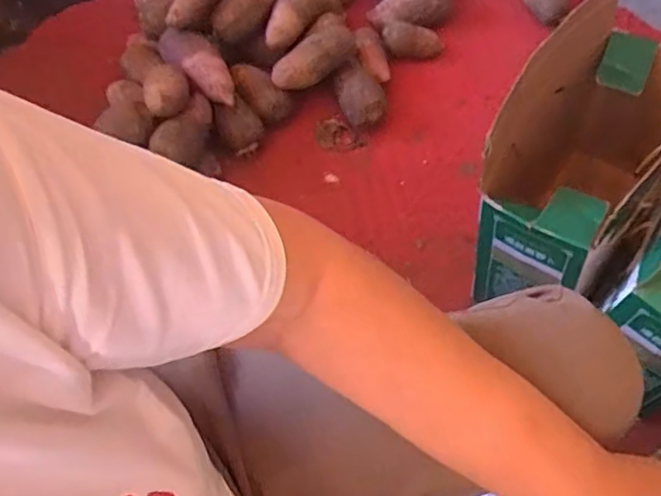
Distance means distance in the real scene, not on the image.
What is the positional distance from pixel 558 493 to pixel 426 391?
0.095 metres

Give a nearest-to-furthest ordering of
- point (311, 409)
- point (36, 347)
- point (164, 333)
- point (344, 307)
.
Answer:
point (36, 347) → point (164, 333) → point (344, 307) → point (311, 409)

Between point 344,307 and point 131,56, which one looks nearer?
point 344,307

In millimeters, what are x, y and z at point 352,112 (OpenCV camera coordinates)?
(37, -221, 987)

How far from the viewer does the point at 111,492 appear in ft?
0.856

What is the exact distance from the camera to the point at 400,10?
1.083m

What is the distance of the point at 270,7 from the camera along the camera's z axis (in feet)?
3.351

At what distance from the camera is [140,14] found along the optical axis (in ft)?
3.308

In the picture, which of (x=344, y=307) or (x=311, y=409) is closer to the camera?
(x=344, y=307)

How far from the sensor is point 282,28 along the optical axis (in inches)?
40.52

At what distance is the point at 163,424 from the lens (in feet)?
0.973

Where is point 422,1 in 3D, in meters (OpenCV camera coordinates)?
(0.165, -0.443, 1.063)

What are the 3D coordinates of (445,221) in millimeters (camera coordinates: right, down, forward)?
(179, -42, 941)

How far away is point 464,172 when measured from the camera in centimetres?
98.0

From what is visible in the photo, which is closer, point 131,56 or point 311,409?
point 311,409

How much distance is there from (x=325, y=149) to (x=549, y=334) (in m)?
0.651

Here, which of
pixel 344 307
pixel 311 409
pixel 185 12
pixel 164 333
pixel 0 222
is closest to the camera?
pixel 0 222

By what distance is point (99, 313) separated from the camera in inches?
9.07

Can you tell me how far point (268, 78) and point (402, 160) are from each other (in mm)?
252

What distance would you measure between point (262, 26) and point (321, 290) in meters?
0.833

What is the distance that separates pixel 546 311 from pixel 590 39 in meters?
0.507

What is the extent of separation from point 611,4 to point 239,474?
692 mm

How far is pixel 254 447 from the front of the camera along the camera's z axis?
1.411ft
